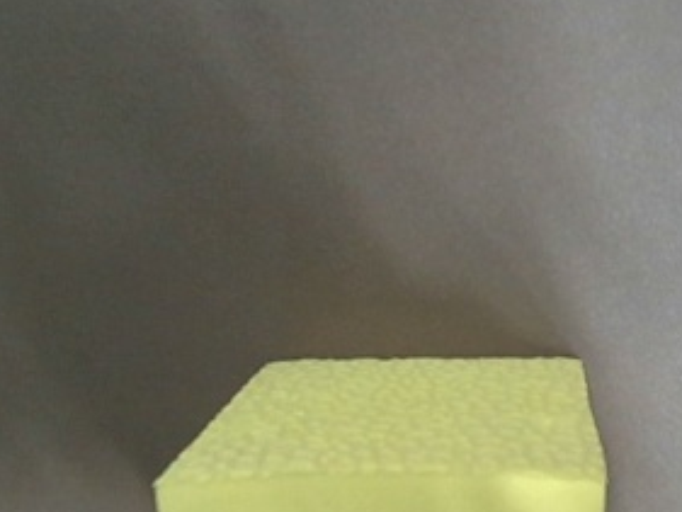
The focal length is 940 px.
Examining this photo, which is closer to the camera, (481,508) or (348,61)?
(481,508)

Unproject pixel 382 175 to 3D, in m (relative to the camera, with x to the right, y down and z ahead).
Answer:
(0.008, -0.015, 0.173)

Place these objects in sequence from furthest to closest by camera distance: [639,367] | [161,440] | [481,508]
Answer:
[161,440], [639,367], [481,508]

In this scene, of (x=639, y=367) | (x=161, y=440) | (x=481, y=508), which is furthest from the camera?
(x=161, y=440)

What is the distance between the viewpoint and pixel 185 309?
0.605 ft

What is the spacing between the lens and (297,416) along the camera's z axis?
0.14 meters

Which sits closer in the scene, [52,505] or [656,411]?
[656,411]

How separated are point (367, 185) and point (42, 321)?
6.9 centimetres

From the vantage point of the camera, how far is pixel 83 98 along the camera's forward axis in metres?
0.18

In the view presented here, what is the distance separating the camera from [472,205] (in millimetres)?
171

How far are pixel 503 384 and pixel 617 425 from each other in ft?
0.11

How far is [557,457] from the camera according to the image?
0.12 metres

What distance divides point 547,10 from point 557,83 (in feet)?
0.04

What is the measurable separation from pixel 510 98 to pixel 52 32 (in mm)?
86

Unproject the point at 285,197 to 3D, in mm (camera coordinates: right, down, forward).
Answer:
(-10, -11, 178)

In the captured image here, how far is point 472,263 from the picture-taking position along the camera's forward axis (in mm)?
172

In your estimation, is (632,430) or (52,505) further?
(52,505)

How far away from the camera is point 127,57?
0.590ft

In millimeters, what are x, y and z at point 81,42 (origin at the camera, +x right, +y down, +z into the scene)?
(-47, -39, 181)

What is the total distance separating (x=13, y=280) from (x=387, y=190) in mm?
75

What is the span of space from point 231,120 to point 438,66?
0.129ft

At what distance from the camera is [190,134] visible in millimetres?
180

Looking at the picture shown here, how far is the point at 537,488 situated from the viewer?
0.11 m
